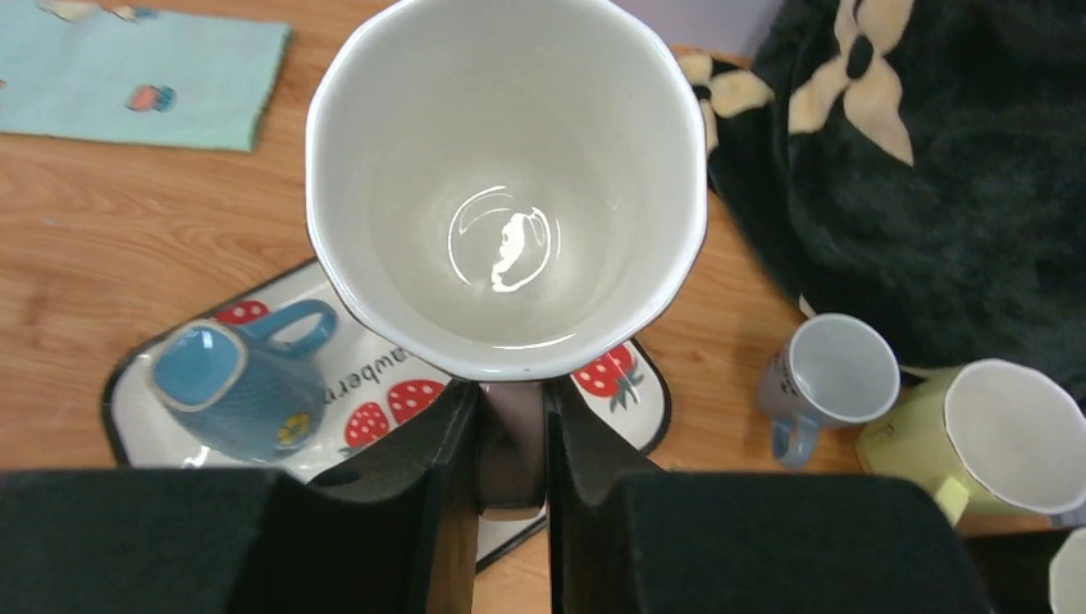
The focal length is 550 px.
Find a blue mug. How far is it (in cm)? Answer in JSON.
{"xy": [236, 383], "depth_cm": 30.7}
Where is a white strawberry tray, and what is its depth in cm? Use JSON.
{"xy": [382, 384], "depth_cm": 41.3}
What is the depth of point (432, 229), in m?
0.140
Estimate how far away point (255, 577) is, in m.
0.032
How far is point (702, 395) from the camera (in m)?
0.420
